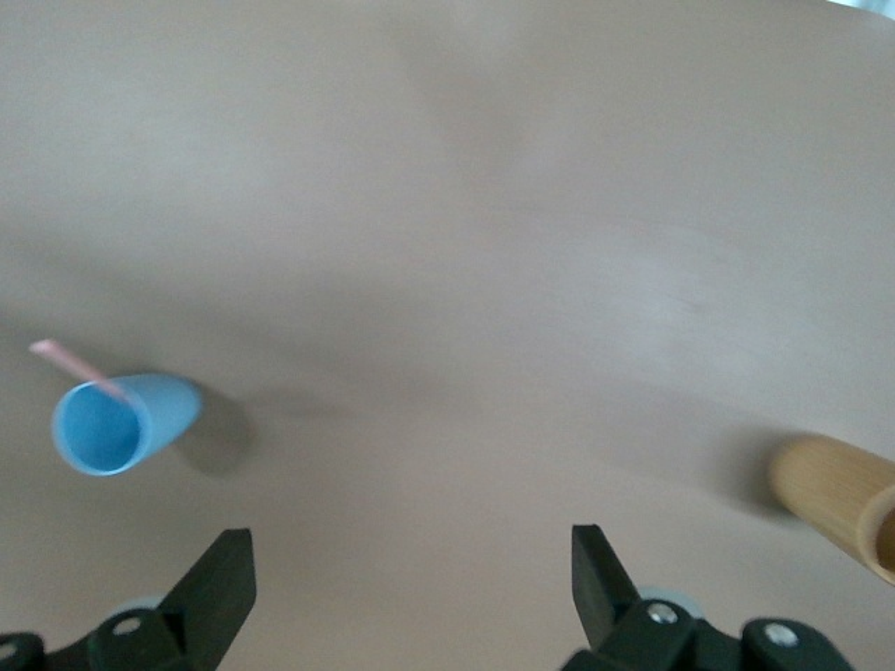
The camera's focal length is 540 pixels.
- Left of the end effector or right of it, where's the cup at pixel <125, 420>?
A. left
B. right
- A. left
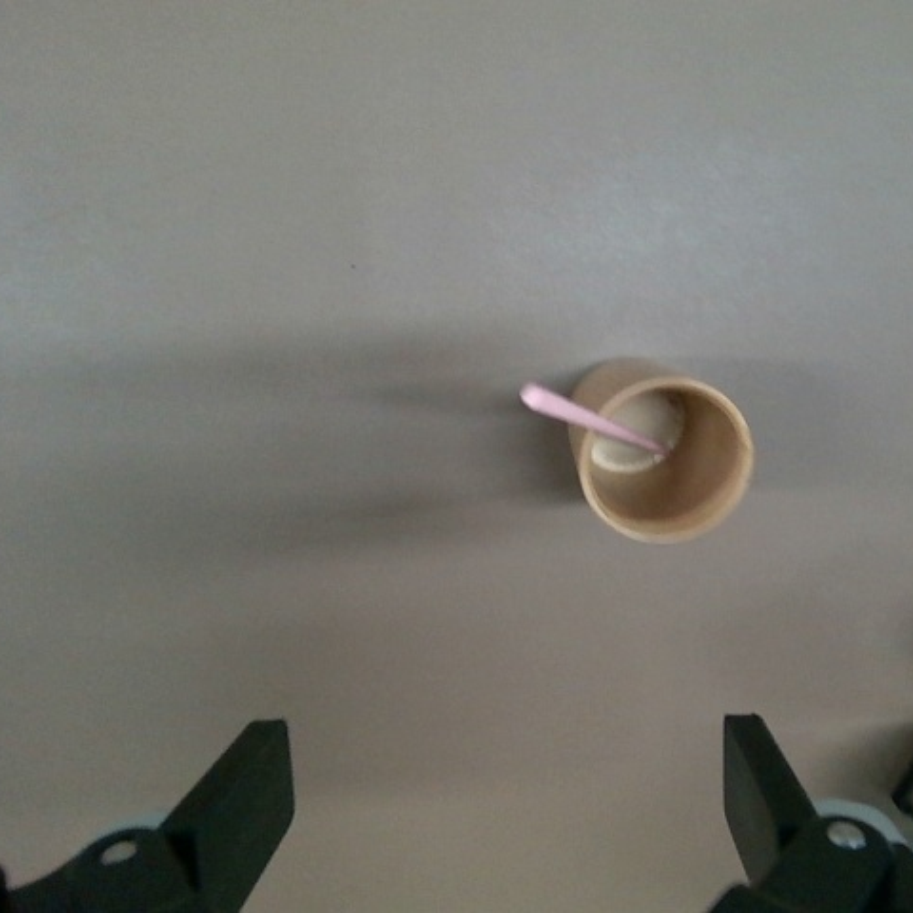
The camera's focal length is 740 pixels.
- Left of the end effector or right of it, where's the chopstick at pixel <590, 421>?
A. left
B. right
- B. right
